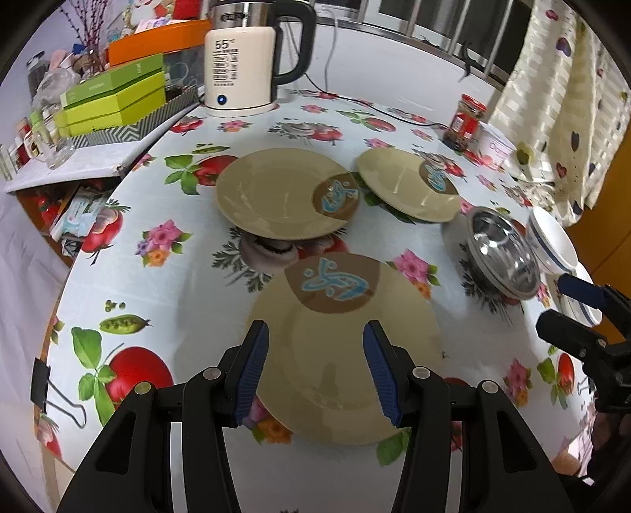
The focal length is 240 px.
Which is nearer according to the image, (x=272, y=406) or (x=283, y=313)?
(x=272, y=406)

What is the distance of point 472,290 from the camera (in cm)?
22.0

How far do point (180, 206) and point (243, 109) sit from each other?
25.4cm

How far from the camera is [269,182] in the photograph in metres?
0.250

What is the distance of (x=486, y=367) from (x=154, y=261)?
327mm

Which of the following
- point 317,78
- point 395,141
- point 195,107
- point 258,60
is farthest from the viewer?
point 317,78

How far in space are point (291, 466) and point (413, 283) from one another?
185 mm

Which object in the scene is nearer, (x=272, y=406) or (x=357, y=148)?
(x=272, y=406)

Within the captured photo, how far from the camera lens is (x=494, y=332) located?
0.195 m

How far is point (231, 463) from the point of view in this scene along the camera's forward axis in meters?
0.113

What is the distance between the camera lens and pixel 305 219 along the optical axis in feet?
0.740

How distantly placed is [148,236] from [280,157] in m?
0.173

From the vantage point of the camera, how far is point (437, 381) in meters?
0.070

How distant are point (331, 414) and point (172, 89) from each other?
63.8 cm

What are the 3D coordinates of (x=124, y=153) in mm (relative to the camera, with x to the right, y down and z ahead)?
(-319, -188, 284)

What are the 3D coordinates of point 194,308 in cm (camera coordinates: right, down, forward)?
(-9.3, 3.4, 17.2)

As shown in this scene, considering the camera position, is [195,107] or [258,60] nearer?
[258,60]

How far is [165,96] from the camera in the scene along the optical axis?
35.8cm

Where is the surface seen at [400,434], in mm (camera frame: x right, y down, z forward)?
(64, 124, 138)

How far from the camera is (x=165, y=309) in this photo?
0.547 ft

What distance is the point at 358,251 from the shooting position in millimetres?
225

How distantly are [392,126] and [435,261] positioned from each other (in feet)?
1.186

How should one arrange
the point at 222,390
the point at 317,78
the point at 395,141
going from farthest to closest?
the point at 317,78, the point at 395,141, the point at 222,390
